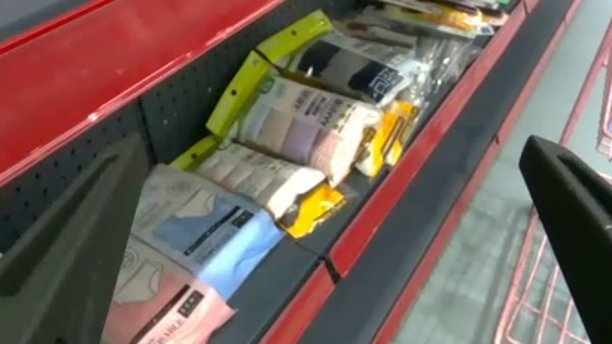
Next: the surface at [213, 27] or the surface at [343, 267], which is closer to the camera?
The surface at [213, 27].
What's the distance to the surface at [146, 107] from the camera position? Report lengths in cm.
About 69.9 cm.
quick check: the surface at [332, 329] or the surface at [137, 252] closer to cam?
The surface at [137, 252].
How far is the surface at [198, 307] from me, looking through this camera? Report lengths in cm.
About 52.6 cm.
